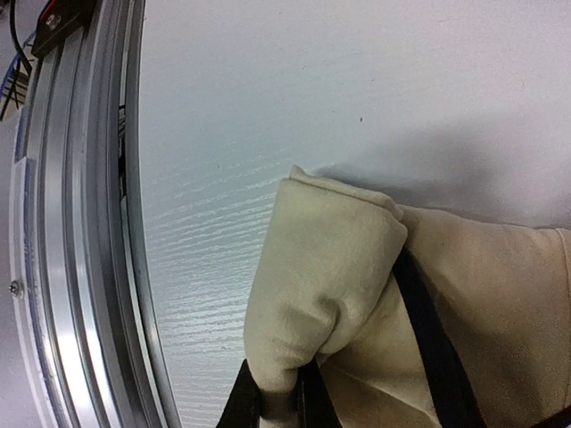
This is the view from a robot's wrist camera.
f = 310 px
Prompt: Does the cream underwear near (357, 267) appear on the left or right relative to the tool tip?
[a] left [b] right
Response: [b] right

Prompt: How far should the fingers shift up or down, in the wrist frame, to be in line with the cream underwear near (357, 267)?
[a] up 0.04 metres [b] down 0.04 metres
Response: [a] up 0.04 metres

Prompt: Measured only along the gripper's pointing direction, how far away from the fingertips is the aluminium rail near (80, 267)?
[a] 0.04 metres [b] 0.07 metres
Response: [a] 0.04 metres

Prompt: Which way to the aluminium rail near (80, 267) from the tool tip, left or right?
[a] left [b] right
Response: [a] left

